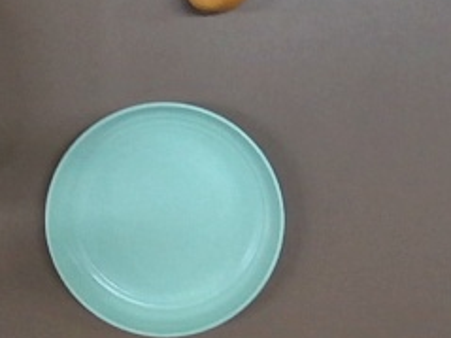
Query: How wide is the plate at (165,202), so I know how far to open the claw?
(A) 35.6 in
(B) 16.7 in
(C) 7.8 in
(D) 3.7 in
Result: (C)
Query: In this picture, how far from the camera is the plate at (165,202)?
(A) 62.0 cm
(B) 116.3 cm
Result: (A)
